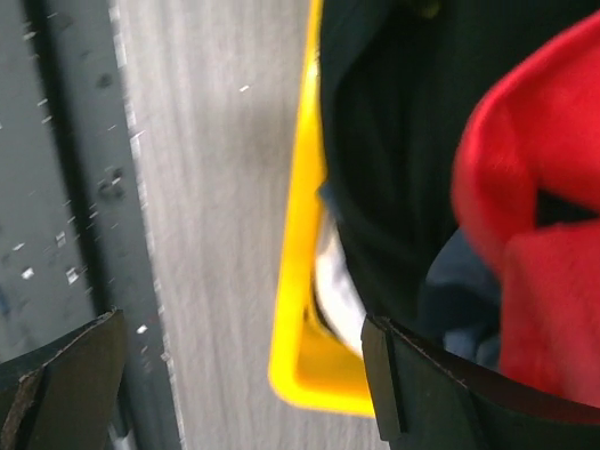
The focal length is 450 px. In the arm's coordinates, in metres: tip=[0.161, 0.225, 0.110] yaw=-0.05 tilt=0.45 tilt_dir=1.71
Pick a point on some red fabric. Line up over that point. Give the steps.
Red fabric: at (542, 130)
Spot straight below the gripper: (265, 229)
Error right in the image ≈ 0.068 m
Error up in the image ≈ 0.066 m
Image right, in the arm's axes = (cos(yaw), sin(yaw)) = (cos(-0.05), sin(-0.05)) = (0.999, -0.050)
Image up, in the arm's axes = (-sin(yaw), cos(yaw)) = (0.050, 0.999)
Move = error right × image right + error up × image up = 0.068 × (0.999, -0.050) + 0.066 × (0.050, 0.999) = (0.071, 0.063) m
Goal = tip + move = (0.161, 0.225) + (0.071, 0.063) = (0.232, 0.288) m
Distance to move = √(0.071² + 0.063²) = 0.095 m
Lined up before moving (within 0.02 m)? 0.095 ≥ 0.02, so no
